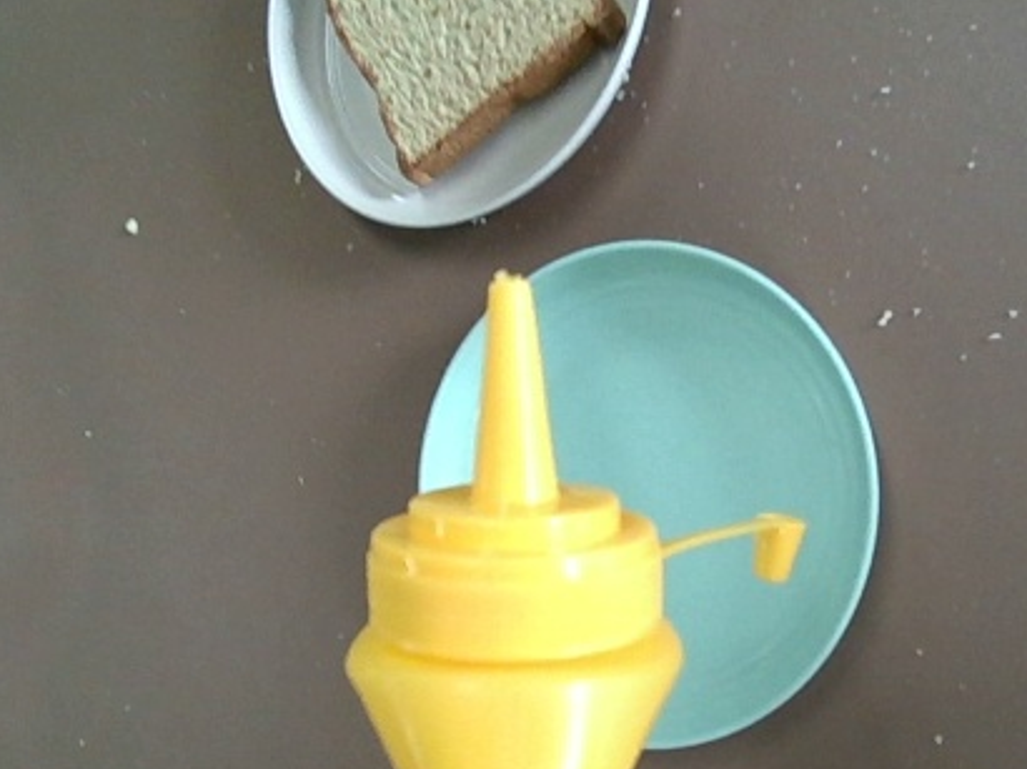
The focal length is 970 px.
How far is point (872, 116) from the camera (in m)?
0.35
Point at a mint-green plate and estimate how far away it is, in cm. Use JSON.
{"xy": [700, 392], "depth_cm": 38.6}
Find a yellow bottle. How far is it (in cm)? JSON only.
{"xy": [517, 655], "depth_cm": 11.2}
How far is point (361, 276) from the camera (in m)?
0.47
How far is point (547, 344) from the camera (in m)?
0.41
